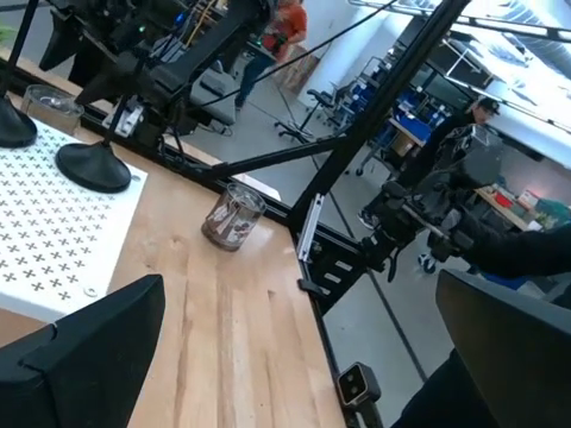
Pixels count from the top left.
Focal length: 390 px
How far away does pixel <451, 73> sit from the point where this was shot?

It's roughly 4.841 m from the lens.

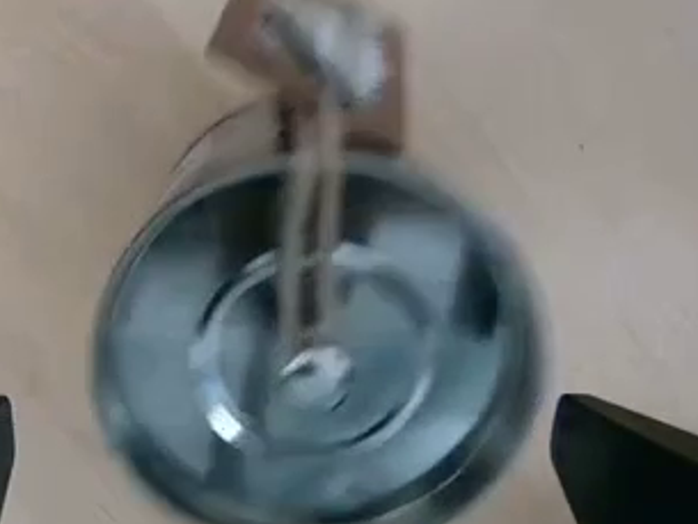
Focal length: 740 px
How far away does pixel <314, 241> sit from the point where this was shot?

It's roughly 0.124 m from the lens.

